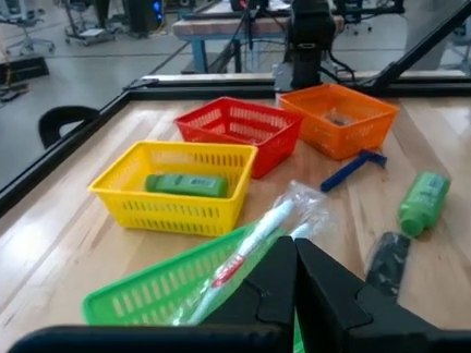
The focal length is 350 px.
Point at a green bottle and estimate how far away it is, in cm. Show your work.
Pixel: (424, 201)
Endpoints: (406, 195), (440, 212)
Apparent size = sqrt((440 - 406)^2 + (212 - 195)^2) = 38 px
Physical size: about 3.7 cm
Depth = focal length * physical size / apparent size = 350 * 3.7 / 38 = 34.1 cm
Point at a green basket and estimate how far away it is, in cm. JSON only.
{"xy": [137, 301], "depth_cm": 25.8}
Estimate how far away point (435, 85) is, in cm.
69.3
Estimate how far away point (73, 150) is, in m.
0.553
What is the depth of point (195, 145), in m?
0.425
